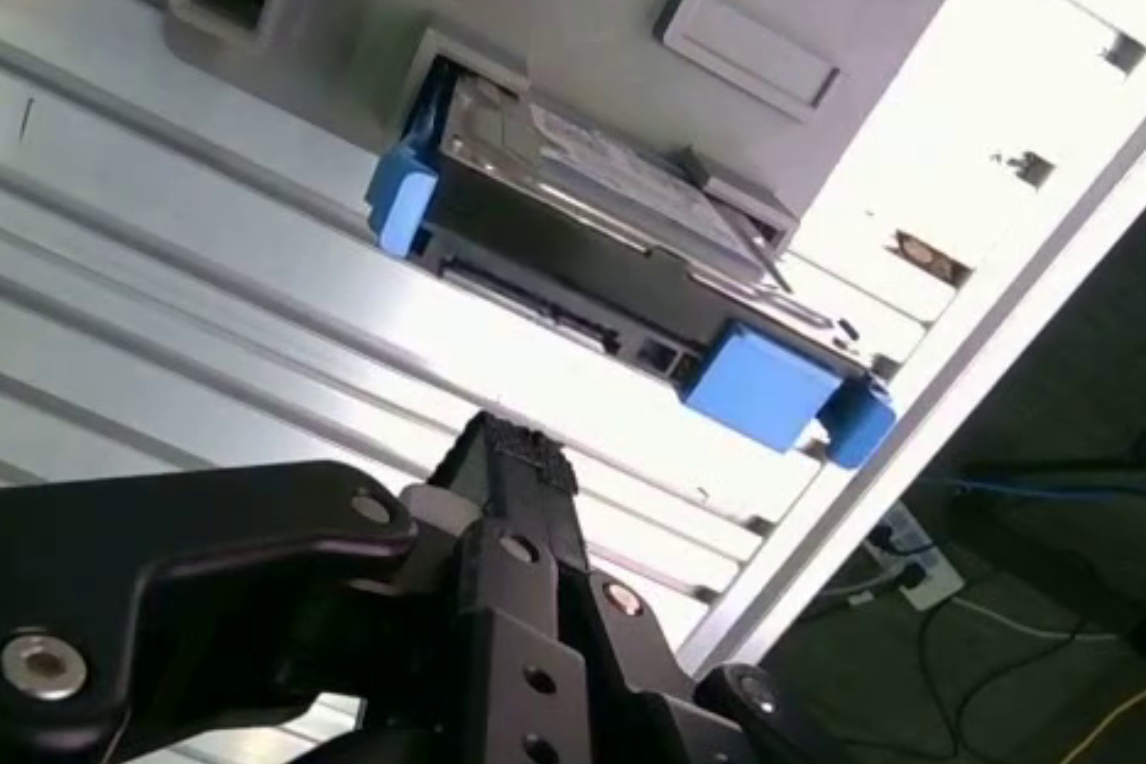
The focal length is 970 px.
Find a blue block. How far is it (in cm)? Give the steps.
Pixel: (755, 388)
Opposite edges: (739, 431), (784, 347)
Size in the image = sqrt((784 - 739)**2 + (431 - 347)**2) = 95 px
Real size ~ 2.0 cm
Depth = focal length * real size / size in the image = 970 * 2.0 / 95 = 20.4 cm
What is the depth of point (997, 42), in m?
0.305
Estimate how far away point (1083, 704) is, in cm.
147.2
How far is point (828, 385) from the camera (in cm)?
20.0
